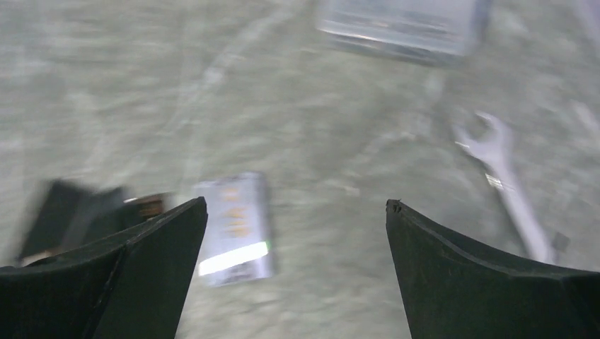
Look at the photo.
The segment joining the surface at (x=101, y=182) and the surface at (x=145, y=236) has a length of 263 millimeters.
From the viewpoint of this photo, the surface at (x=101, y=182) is 308 millimeters away.
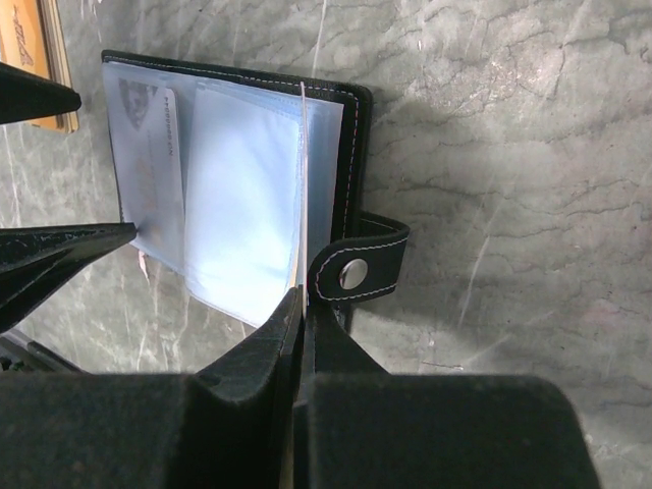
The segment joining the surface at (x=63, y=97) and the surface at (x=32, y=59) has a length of 51 millimeters.
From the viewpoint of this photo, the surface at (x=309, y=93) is 146 millimeters away.
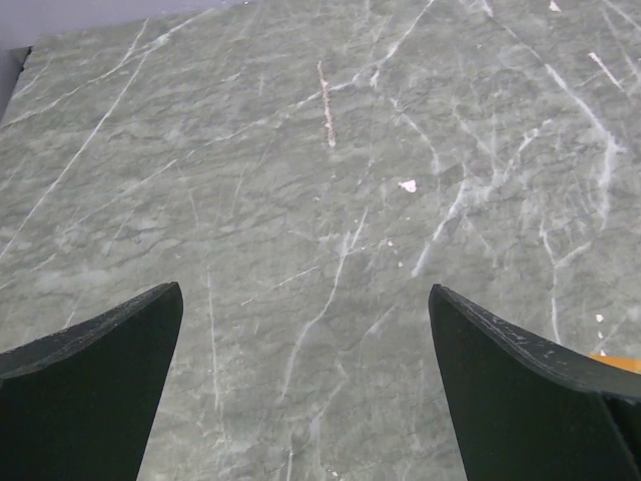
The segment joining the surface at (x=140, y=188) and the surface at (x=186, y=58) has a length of 154 millimeters.
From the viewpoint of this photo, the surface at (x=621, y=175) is 284 millimeters away.
